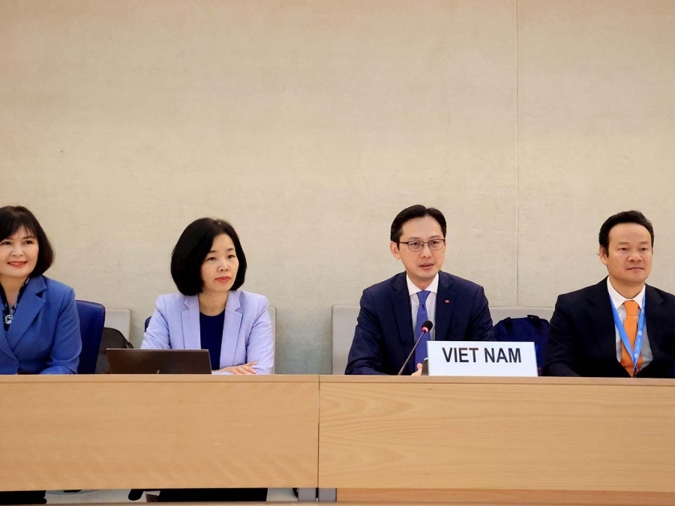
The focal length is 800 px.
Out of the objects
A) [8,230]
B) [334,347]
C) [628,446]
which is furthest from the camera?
[334,347]

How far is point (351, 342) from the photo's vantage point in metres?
4.03

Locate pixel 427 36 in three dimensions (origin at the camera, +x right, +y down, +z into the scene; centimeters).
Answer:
(48, -115, 425)

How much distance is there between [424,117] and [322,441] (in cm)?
264

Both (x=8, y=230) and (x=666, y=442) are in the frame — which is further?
(x=8, y=230)

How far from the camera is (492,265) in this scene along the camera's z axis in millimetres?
4225

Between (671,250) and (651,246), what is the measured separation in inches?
61.4

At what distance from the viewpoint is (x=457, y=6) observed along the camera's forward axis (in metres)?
4.26

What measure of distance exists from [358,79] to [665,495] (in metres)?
2.86

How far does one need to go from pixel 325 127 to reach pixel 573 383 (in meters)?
2.56

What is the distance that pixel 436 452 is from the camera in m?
1.90

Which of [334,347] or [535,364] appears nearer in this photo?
[535,364]

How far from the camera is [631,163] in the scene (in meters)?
4.22

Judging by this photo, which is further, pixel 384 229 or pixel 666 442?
pixel 384 229

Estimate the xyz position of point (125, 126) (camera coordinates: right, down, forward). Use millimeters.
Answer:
(-1108, -663, 4187)

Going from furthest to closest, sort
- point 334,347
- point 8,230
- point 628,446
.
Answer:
point 334,347 → point 8,230 → point 628,446

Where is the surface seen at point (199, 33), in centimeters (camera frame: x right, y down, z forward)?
(-73, -116, 423)

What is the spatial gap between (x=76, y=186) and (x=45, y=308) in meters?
1.53

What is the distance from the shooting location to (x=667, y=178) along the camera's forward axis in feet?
13.8

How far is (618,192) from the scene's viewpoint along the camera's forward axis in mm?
4213

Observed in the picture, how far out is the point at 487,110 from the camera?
13.9 ft

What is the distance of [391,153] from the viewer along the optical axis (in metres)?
4.21

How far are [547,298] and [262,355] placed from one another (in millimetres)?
1866
